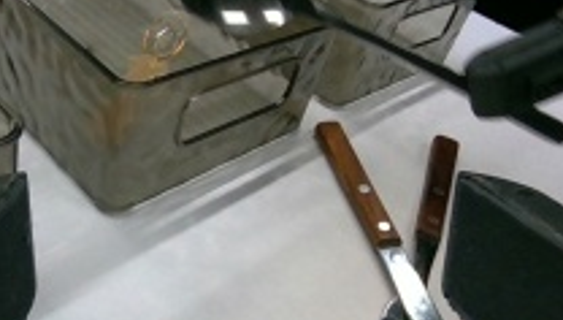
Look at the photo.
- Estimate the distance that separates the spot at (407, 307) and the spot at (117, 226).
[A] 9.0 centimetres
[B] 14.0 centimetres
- [B] 14.0 centimetres
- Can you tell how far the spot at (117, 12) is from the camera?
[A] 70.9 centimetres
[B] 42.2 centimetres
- [B] 42.2 centimetres
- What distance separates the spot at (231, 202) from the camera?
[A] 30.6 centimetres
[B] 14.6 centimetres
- [A] 30.6 centimetres
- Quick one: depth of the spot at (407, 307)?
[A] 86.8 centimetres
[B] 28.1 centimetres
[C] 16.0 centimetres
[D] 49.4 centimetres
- [B] 28.1 centimetres
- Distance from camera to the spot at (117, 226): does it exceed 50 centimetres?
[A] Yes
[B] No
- [B] No
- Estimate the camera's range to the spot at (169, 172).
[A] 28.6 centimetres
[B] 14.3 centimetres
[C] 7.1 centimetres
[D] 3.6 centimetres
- [A] 28.6 centimetres
